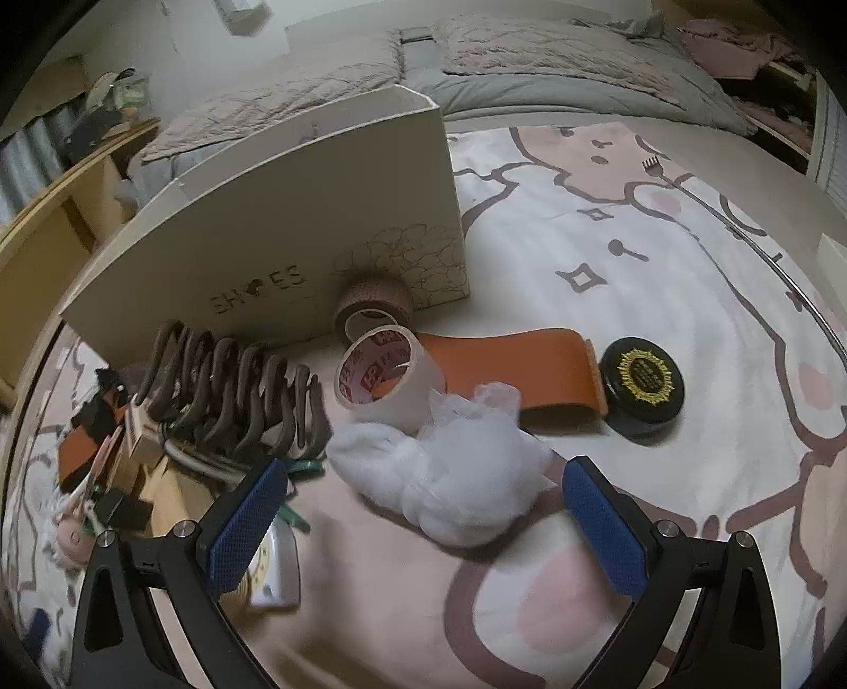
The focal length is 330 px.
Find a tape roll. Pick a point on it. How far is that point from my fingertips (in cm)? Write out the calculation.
Where the fingertips would meet: at (429, 454), depth ≈ 12.9 cm
Tape roll: at (386, 352), depth ≈ 15.7 cm
Ahead = object depth − fingertip depth = 15.7 − 12.9 = 2.8 cm
Right of the fingertips ≈ -2.0 cm
Down from the fingertips ≈ -4.2 cm
Straight-line distance = √(ahead² + right² + down²) = √(2.8² + (-2.0)² + (-4.2)²) = 5.4 cm
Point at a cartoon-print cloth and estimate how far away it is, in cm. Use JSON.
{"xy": [577, 240], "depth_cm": 21.7}
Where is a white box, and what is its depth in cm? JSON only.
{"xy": [251, 247], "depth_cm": 14.2}
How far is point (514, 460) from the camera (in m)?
0.088
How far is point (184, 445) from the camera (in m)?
0.107
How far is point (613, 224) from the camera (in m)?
0.225
